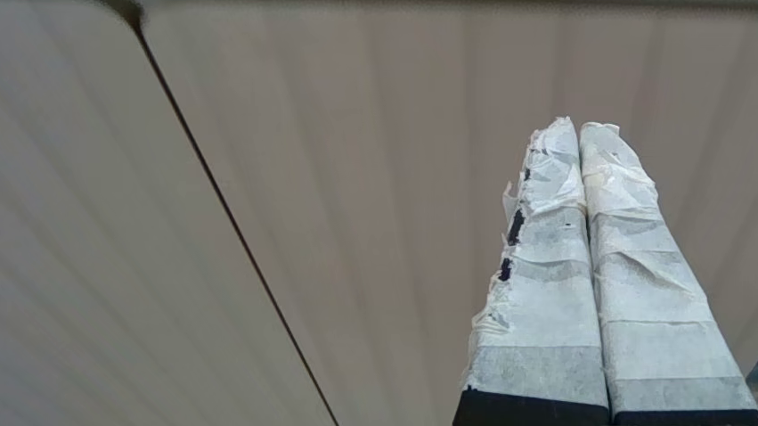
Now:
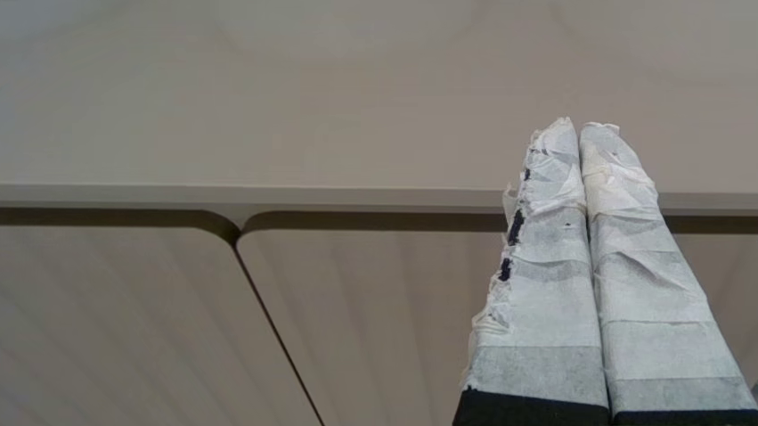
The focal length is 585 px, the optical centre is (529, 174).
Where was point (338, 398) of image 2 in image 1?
[307, 295]
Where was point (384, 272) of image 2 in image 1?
[351, 83]
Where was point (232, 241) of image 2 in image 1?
[139, 30]
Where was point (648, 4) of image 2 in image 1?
out of view
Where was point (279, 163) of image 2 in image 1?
out of view
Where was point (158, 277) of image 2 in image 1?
[47, 94]
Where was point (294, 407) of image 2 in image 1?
[256, 309]
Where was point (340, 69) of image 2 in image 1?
out of view
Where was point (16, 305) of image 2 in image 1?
out of view
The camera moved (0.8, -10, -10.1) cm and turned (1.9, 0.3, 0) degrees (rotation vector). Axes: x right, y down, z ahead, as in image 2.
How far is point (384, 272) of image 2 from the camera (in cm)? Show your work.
In image 1: (351, 83)
Lens distortion: small
Without the rotation = (351, 83) rotated by (-1.9, -0.3, 0) degrees = (348, 103)
Disparity in y = 103 - 272 = -169 px
Pixels from centre = 103 - 174 = -71 px
Depth = (focal length × move down - pixels from centre × move ahead) / disparity = (585 × (-10) - (-71) × (-10.1)) / (-169) = (-5850 - 717.1) / (-169) = -6567.1 / (-169) = 38.9 cm
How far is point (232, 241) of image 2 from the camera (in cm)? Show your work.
In image 1: (139, 30)
Lens distortion: small
Without the rotation = (139, 30) rotated by (-1.9, -0.3, 0) degrees = (138, 50)
Disparity in y = 50 - 241 = -191 px
Pixels from centre = 50 - 174 = -124 px
Depth = (focal length × move down - pixels from centre × move ahead) / disparity = (585 × (-10) - (-124) × (-10.1)) / (-191) = (-5850 - 1252.4) / (-191) = -7102.4 / (-191) = 37.2 cm
